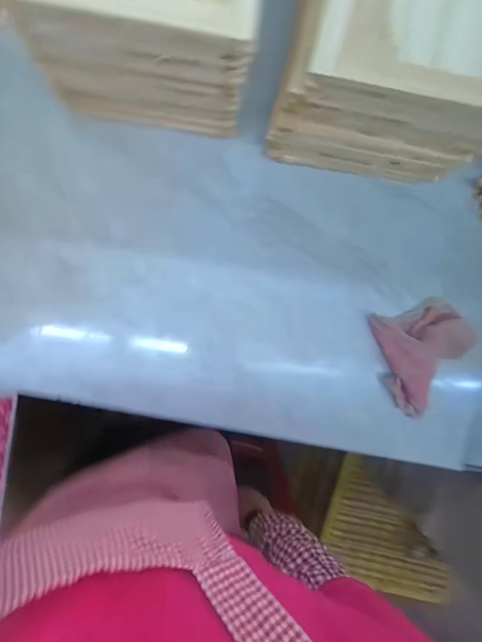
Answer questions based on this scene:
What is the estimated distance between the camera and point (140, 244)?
527 mm

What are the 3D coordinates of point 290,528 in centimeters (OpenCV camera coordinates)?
(6.7, 29.4, 51.4)

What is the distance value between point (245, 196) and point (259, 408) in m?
0.320

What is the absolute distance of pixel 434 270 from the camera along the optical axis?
0.572 meters

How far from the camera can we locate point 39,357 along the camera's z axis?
19.84 inches

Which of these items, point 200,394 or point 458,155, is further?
point 200,394

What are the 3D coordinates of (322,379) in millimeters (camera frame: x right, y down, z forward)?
(120, 88, 553)

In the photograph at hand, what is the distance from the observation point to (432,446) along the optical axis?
59.1cm

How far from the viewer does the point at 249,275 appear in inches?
21.20

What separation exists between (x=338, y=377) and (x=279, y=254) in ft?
0.672

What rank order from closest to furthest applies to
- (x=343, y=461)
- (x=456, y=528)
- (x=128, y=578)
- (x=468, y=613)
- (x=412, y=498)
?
(x=128, y=578)
(x=456, y=528)
(x=412, y=498)
(x=343, y=461)
(x=468, y=613)

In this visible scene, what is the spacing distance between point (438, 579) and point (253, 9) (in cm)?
133.1

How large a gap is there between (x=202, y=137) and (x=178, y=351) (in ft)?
1.032

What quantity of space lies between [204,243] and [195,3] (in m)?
0.273

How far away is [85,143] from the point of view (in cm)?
48.2

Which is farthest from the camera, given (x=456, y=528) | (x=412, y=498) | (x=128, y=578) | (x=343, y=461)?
(x=343, y=461)

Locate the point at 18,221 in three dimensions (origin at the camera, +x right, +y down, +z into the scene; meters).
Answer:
(-0.320, -0.143, 0.482)

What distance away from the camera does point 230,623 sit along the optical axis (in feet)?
0.664

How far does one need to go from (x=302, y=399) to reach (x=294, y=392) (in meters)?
0.016

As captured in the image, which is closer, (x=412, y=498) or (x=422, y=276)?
(x=422, y=276)

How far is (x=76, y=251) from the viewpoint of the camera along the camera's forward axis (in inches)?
20.22

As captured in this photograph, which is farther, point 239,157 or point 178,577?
point 239,157

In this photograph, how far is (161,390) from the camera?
55.5cm
